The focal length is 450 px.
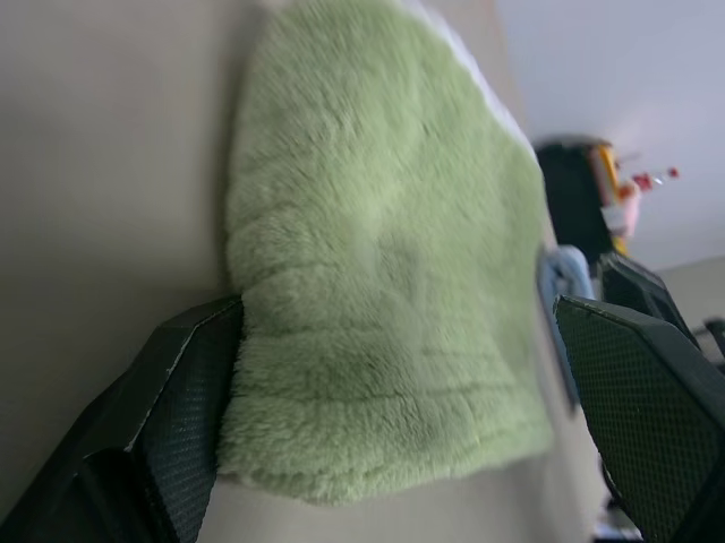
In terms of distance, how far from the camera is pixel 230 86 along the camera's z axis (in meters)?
0.10

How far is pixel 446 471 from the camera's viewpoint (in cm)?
9.5

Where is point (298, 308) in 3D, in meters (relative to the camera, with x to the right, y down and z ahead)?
(-0.012, 0.007, 0.084)

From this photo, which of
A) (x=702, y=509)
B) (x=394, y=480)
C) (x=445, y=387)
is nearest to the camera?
(x=702, y=509)

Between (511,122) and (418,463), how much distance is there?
13.7cm

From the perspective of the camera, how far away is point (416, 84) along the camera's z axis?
0.344 feet

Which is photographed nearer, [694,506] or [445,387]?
[694,506]

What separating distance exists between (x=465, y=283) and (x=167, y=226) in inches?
3.71

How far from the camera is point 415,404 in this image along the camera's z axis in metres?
0.09

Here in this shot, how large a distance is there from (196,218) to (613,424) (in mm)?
86

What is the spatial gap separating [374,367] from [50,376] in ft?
0.17

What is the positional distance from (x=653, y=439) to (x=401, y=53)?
89mm

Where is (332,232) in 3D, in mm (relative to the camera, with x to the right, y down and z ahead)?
(-6, -8, 90)

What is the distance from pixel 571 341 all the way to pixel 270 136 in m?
0.07

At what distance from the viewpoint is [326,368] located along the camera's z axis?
80 mm

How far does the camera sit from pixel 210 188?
93 millimetres

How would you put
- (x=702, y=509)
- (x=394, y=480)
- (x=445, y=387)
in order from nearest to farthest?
(x=702, y=509) → (x=394, y=480) → (x=445, y=387)

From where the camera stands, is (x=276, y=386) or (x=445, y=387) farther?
(x=445, y=387)

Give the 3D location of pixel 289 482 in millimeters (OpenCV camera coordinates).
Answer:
(-12, 33, 71)

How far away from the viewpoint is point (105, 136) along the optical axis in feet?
0.25

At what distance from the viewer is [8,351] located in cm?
6.2

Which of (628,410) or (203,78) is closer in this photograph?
(628,410)

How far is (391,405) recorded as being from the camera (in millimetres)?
85
